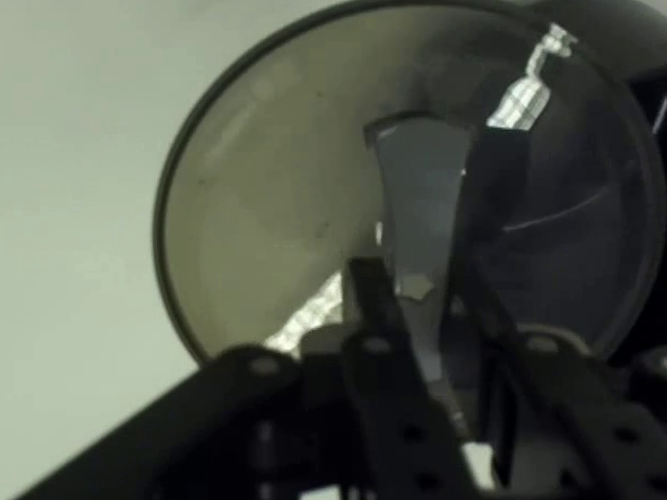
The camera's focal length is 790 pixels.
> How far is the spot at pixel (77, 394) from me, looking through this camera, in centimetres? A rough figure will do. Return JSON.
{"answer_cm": 38}
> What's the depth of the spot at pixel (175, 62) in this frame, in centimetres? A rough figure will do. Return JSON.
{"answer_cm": 29}
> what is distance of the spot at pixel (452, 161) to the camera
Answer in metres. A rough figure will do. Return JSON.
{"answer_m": 0.16}
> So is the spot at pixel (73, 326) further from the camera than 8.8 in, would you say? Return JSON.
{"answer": true}
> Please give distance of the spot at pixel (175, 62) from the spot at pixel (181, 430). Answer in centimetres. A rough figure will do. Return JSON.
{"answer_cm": 21}
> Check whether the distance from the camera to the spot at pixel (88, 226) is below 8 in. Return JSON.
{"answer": false}
